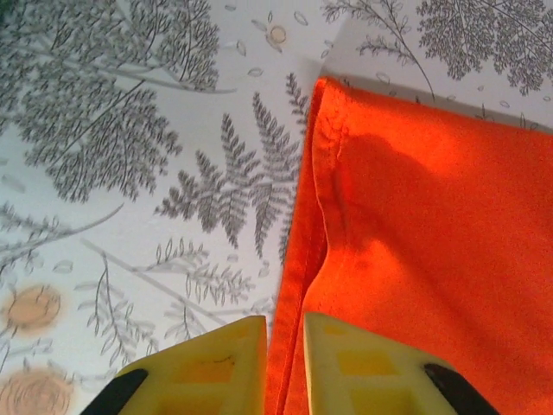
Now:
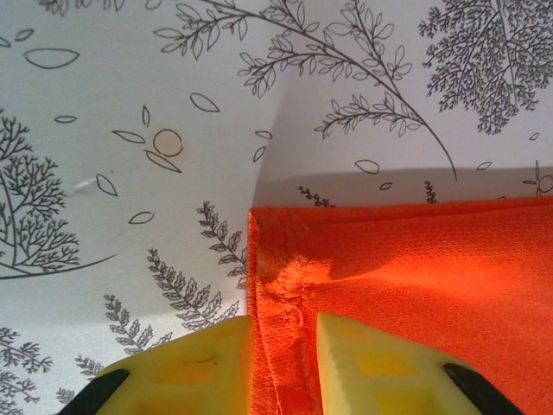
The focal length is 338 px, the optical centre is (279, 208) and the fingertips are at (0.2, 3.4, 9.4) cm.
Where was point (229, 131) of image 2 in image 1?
[311, 37]
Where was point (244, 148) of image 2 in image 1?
[317, 48]
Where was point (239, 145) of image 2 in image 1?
[315, 46]
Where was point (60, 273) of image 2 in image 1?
[203, 93]
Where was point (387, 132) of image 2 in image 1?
[395, 61]
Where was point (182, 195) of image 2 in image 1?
[279, 66]
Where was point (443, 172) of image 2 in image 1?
[427, 95]
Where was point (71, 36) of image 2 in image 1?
out of view
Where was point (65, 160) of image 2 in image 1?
[224, 28]
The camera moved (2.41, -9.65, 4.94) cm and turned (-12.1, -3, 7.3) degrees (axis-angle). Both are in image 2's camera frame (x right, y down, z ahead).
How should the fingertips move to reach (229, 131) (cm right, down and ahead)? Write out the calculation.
Match in image 1: (311, 37)
Lens distortion: small
With the camera's turn undone = (311, 37) rotated by (12.1, 3, -7.3) degrees = (305, -71)
Disparity in y = -71 - 131 = -202 px
Pixels from centre = -71 - 208 = -279 px
Depth = (focal length * move down - pixels from centre * move ahead) / disparity = (338 * (-9.65) - (-279) * 4.94) / (-202) = (-3261.7 - (-1378.26)) / (-202) = -1883.44 / (-202) = 9.3 cm
Right of the camera = (x - centre x) * depth / focal length = (229 - 279) * 9.3 / 338 = -1.4 cm
Down from the camera = (y - centre y) * depth / focal length = (131 - 208) * 9.3 / 338 = -2.1 cm
From the fingertips = (right, down, depth) - fingertips = (-1.4, -2.1, 9.3) - (0.2, 3.4, 9.4) = (-1.6, -5.5, -0.1) cm
If I closed now, would that point be between the fingertips? no
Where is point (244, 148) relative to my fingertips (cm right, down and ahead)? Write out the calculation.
Match in image 1: (317, 48)
Lens distortion: small
With the camera's turn undone = (317, 48) rotated by (12.1, 3, -7.3) degrees = (313, -58)
Disparity in y = -58 - 148 = -206 px
Pixels from centre = -58 - 208 = -266 px
Depth = (focal length * move down - pixels from centre * move ahead) / disparity = (338 * (-9.65) - (-266) * 4.94) / (-206) = (-3261.7 - (-1314.04)) / (-206) = -1947.66 / (-206) = 9.5 cm
Right of the camera = (x - centre x) * depth / focal length = (244 - 279) * 9.5 / 338 = -1.0 cm
Down from the camera = (y - centre y) * depth / focal length = (148 - 208) * 9.5 / 338 = -1.7 cm
From the fingertips = (right, down, depth) - fingertips = (-1.0, -1.7, 9.5) - (0.2, 3.4, 9.4) = (-1.2, -5.1, 0.1) cm
If I closed now, would that point be between the fingertips? no
